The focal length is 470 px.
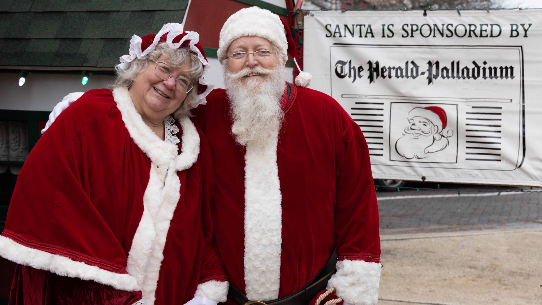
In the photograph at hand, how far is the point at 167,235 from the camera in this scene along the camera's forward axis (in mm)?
2008

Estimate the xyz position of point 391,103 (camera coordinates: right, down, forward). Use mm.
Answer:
(1049, -424, 4137)

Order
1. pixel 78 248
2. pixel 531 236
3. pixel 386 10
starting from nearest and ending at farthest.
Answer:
pixel 78 248 < pixel 386 10 < pixel 531 236

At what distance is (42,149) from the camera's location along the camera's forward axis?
5.90 feet

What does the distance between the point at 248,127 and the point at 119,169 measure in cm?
62

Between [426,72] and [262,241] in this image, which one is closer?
[262,241]

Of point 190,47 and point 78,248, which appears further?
point 190,47

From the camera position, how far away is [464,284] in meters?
4.50

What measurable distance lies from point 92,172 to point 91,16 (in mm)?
1720

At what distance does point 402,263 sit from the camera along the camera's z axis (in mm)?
5105

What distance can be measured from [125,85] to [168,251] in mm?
757

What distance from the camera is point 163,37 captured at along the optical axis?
2084 millimetres

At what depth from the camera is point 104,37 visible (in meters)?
3.05

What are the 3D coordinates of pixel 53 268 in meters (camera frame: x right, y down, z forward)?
(-0.80, 0.43, 1.74)

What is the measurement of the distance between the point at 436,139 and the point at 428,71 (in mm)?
592

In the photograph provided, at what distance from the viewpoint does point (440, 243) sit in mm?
5773

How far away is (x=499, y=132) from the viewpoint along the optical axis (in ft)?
13.1

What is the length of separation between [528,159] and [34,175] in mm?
3774

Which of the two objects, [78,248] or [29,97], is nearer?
[78,248]

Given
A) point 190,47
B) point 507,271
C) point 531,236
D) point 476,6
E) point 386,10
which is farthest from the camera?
point 476,6

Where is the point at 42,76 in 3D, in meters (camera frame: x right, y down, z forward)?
(-1.54, -0.51, 3.20)

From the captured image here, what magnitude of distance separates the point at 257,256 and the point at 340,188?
1.69 ft

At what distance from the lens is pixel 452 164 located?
4090mm
